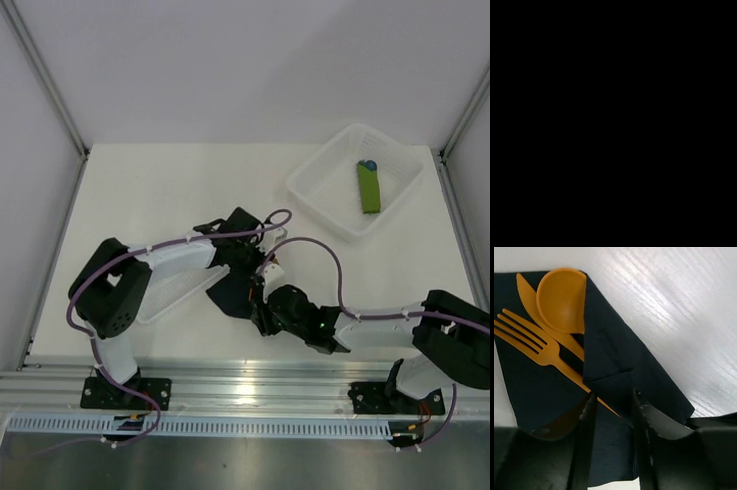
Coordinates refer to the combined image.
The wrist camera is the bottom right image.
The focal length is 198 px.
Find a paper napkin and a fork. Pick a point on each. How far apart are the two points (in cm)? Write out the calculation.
Paper napkin: at (619, 359), depth ≈ 14.9 cm
Fork: at (528, 337), depth ≈ 13.9 cm
Offset across the image ≈ 6.6 cm
Depth offset = 14.9 − 13.9 = 1.0 cm
Straight-line distance = √(offset across the image² + depth offset²) = √(6.6² + 1.0²) = 6.7 cm
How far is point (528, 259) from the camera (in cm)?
12.9
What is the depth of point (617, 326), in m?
0.14
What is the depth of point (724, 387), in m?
0.20
